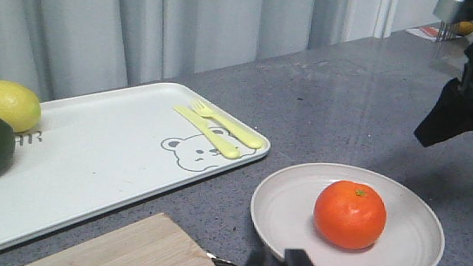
How long would a straight line from the plate at (x=284, y=215) to the orange at (x=348, y=214) be, in centimeters? Answer in a sentence. -> The real-world distance between the plate and the orange is approximately 8.5 cm.
Please tell me the depth of the plate as seen from the camera. (Unit: centimeters) Answer in a sentence. -> In camera coordinates, the plate has a depth of 46.8 cm.
is the orange thinner than 10 cm across -> yes
How much distance separates the camera from the orange, in centimeters? Answer in a sentence. -> In camera coordinates, the orange has a depth of 40.8 cm.
